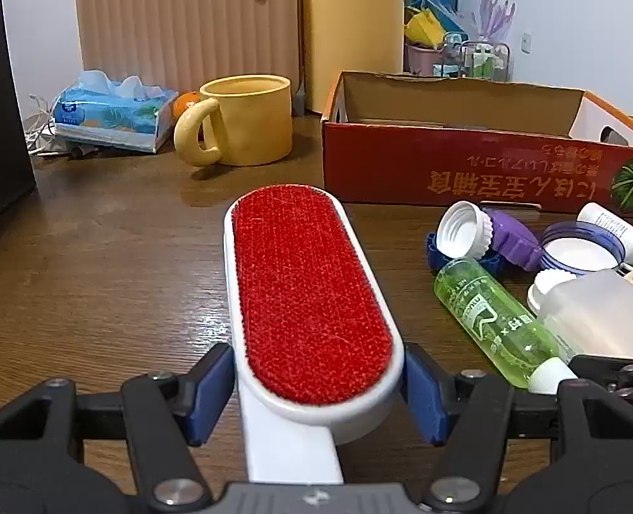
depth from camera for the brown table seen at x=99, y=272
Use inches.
Its depth is about 12.5 in.

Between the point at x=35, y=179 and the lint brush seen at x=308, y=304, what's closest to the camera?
The lint brush seen at x=308, y=304 is closer to the camera.

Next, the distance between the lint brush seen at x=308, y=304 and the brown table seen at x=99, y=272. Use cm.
Roughly 22.5 cm.

